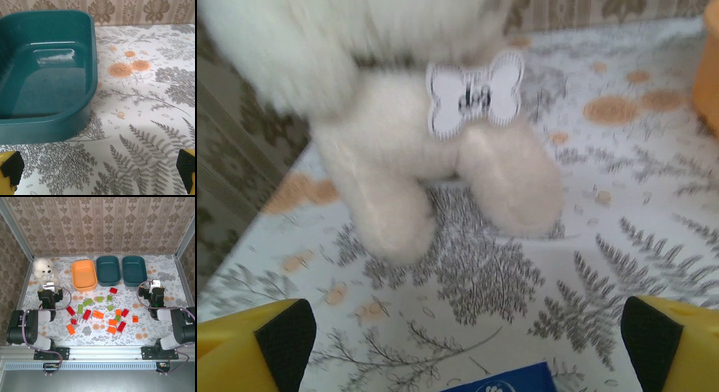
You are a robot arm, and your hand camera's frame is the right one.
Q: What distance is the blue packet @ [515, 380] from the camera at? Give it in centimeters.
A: 12.6 centimetres
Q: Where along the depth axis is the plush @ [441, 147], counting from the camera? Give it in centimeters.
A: 16.4 centimetres
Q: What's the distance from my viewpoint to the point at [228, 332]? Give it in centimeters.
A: 7.0 centimetres
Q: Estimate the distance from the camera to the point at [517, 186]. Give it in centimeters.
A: 18.1 centimetres
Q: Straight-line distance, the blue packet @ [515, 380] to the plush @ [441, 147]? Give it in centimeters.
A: 11.0 centimetres
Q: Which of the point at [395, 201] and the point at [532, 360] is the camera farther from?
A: the point at [395, 201]
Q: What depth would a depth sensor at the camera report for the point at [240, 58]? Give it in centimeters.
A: 11.3 centimetres
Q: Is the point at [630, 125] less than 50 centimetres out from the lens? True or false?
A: true
